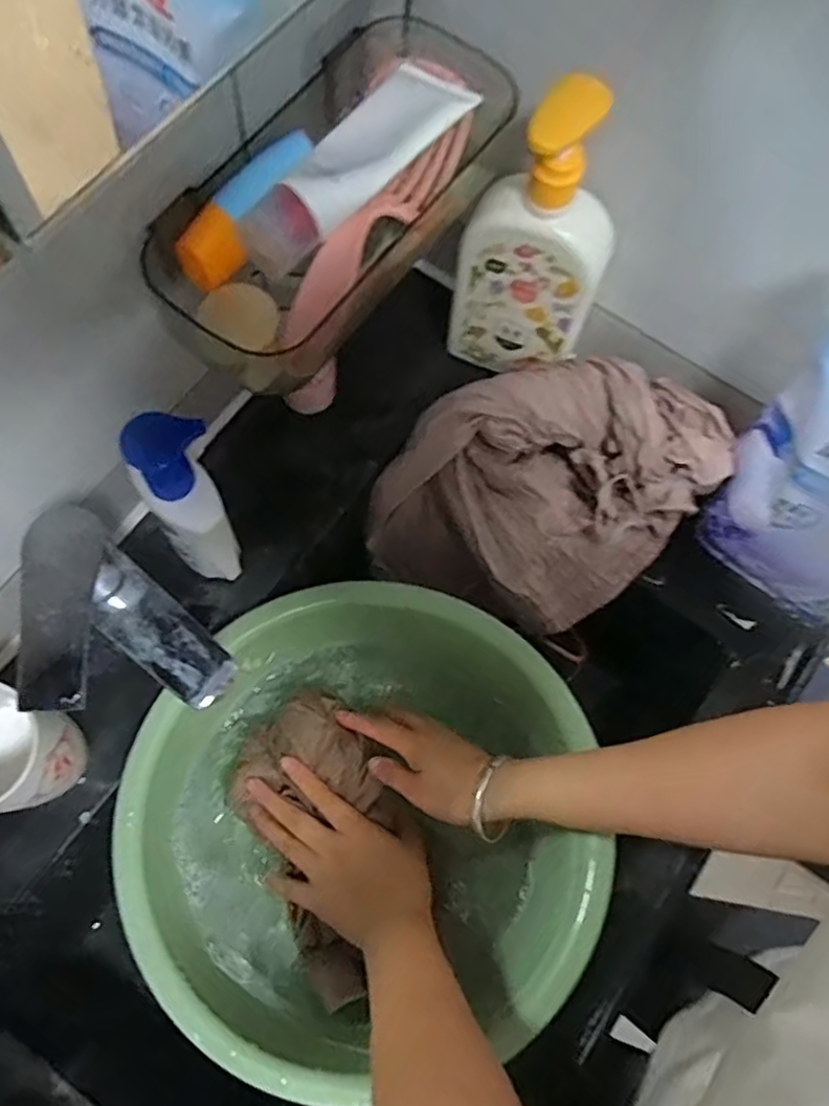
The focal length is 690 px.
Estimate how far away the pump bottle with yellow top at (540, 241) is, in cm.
48.7
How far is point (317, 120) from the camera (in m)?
0.382
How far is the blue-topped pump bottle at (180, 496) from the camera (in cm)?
46.0
